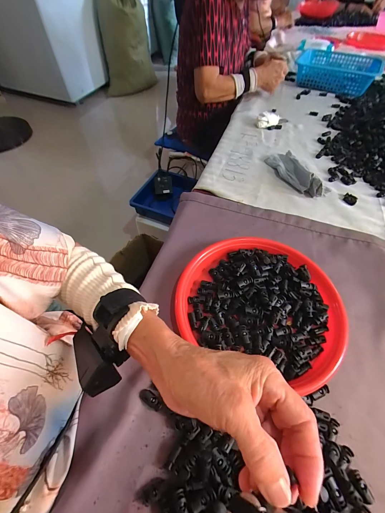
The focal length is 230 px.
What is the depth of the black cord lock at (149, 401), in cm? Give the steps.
Opposite edges: (139, 392), (161, 406)
Actual span ~ 3.4 cm
Span in the image = sqrt((161 - 139)**2 + (406 - 392)**2) = 26 px
Depth = focal length * actual span / span in the image = 230 * 3.4 / 26 = 30.1 cm
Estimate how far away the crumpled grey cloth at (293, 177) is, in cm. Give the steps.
Opposite edges: (273, 154), (320, 196)
Actual span ~ 15.6 cm
Span in the image = sqrt((320 - 273)**2 + (196 - 154)**2) = 63 px
Depth = focal length * actual span / span in the image = 230 * 15.6 / 63 = 57.0 cm
